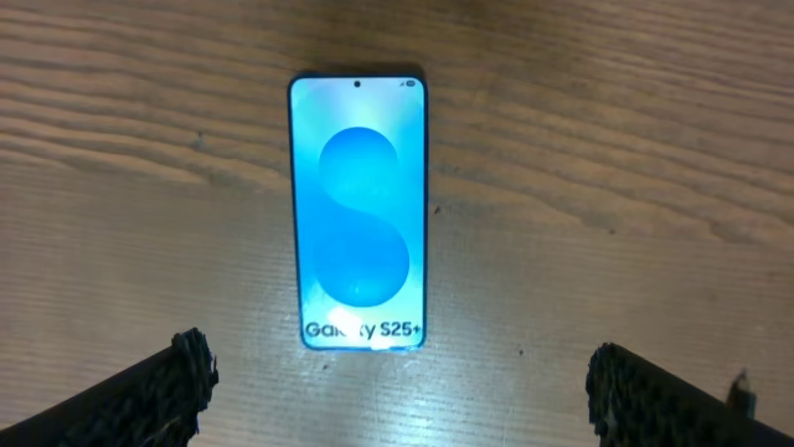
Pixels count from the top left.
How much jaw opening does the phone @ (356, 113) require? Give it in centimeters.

Probably around 7.3 cm.

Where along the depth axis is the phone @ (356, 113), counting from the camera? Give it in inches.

Close to 8.4 in.

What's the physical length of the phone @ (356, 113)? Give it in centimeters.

Around 15.4 cm, longest side.

